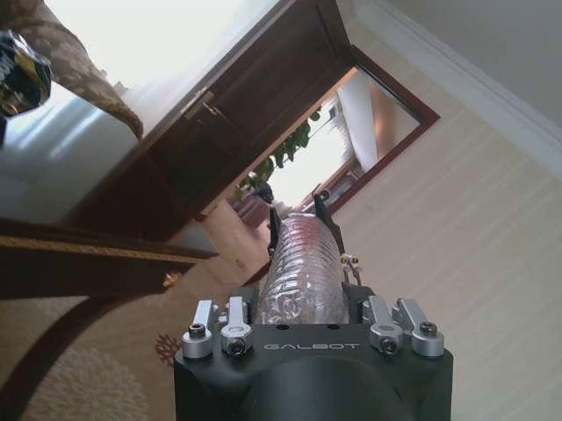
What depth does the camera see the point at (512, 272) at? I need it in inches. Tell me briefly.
In camera coordinates, the point at (512, 272) has a depth of 81.6 inches.
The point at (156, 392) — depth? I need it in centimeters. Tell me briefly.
The point at (156, 392) sits 143.7 centimeters from the camera.
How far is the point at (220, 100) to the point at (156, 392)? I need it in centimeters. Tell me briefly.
Measured in 3D, the distance from the point at (220, 100) to the point at (156, 392) is 172.6 centimeters.
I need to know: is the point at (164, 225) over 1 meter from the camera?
No.
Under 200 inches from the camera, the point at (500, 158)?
Yes.
